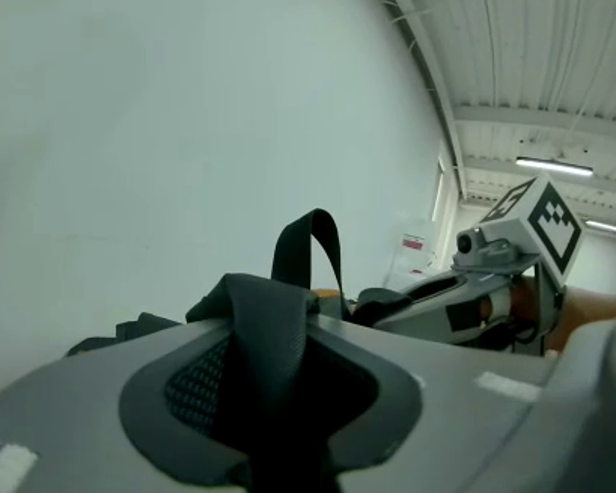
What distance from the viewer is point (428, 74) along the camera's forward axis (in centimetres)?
183.1

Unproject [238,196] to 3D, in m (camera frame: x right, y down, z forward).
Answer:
(-0.216, -0.154, 0.676)

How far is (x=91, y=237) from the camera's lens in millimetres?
389

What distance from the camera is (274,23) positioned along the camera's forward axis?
56.8cm

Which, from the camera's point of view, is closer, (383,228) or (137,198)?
(137,198)

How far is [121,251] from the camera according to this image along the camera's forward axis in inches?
17.86

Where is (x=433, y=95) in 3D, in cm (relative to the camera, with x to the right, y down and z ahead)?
(149.6, -164.1, 212.9)

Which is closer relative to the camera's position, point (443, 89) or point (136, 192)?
point (136, 192)

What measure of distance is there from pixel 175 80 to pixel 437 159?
3.181 metres

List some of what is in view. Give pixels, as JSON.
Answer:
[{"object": "padded black strap", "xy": [261, 338]}]

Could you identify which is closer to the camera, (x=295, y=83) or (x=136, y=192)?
(x=136, y=192)

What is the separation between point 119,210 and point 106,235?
71 mm

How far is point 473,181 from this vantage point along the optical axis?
4639 millimetres

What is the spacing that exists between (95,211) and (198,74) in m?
0.451

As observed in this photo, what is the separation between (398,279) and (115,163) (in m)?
1.946

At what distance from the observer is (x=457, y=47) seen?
1417mm

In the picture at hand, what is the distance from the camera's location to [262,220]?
776mm

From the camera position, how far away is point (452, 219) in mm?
5071
